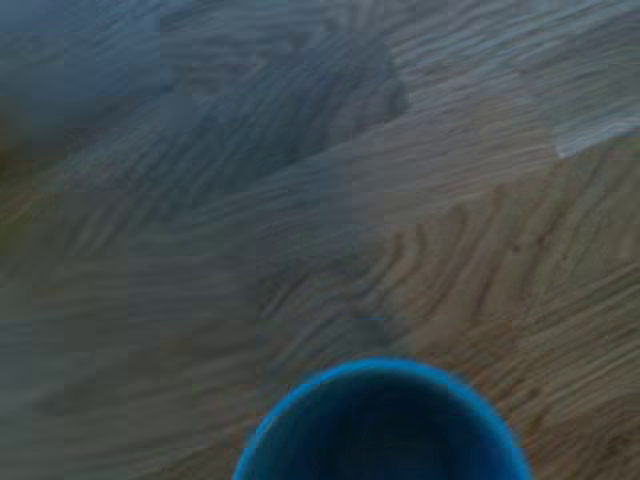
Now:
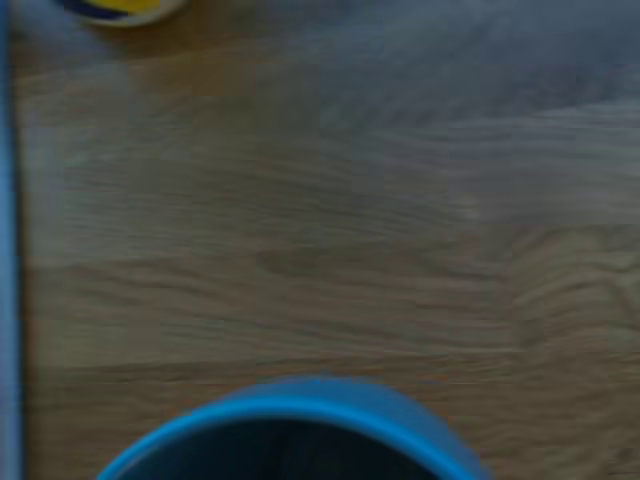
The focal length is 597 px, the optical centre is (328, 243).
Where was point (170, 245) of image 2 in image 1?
out of view
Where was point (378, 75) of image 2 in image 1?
[100, 191]
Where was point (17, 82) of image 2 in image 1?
out of view
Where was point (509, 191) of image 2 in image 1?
[249, 257]
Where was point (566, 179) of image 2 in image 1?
[293, 230]
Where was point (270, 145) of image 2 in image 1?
[21, 288]
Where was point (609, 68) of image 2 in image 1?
[294, 123]
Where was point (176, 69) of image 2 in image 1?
out of view
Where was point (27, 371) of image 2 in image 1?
out of view
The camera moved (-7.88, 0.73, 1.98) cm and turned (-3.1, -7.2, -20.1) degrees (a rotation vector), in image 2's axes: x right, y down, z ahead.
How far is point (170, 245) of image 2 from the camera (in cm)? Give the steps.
In image 1: out of view, so can't triangulate
Estimated depth: about 29.1 cm
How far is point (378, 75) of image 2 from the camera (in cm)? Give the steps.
In image 1: (100, 191)
Lens distortion: small
Corrected for the turn = (100, 191) rotated by (3.1, 7.2, 20.1) degrees = (215, 101)
Disparity in x = 215 - 378 = -163 px
Pixels from centre = 215 - 328 = -113 px
Depth = (focal length * move right - pixels from centre * move ahead) / disparity = (597 * (-7.88) - (-113) * 1.98) / (-163) = (-4704.36 - (-223.74)) / (-163) = -4480.62 / (-163) = 27.5 cm
